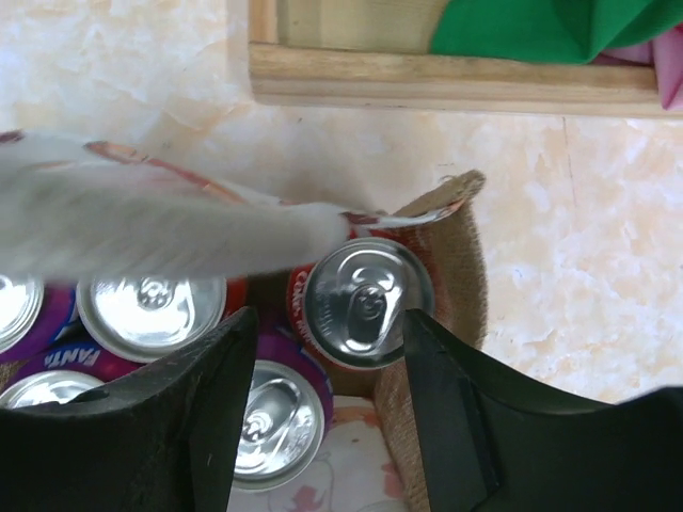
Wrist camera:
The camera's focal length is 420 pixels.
Of pixel (524, 70) and pixel (407, 116), the one nearer the lens is pixel (524, 70).
Between pixel (642, 261) and pixel (647, 59), the one closer to the camera is pixel (647, 59).
The Euclidean distance from pixel (430, 235) to pixel (143, 69) measures 8.6 inches.
From the viewpoint of this photo, pixel (125, 139) is 10.3 inches away.
Pixel (143, 69) is farther from the camera than pixel (430, 235) by 4.0 inches.
A straight line from pixel (642, 261) to pixel (524, 70) would be 7.2 inches long.
From pixel (407, 116) to pixel (647, 59) it is 5.8 inches.
